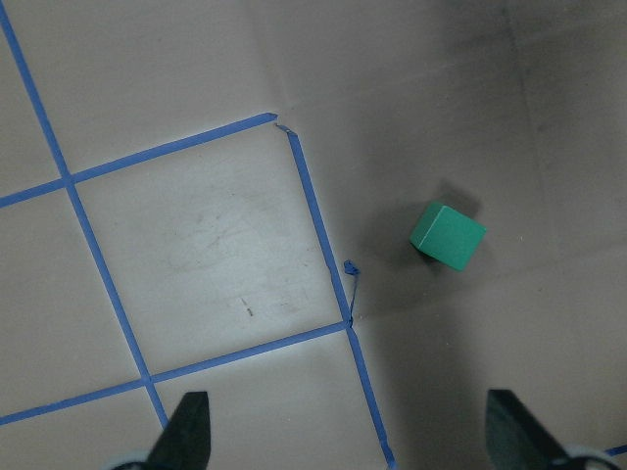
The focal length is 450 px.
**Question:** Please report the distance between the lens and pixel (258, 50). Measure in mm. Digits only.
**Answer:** 449

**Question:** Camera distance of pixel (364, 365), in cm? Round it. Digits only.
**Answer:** 51

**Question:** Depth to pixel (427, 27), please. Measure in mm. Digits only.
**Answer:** 445

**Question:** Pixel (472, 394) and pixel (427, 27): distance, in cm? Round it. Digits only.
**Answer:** 40

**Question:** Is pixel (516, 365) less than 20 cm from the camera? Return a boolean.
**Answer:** false

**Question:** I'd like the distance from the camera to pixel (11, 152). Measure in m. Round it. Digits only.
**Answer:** 0.47

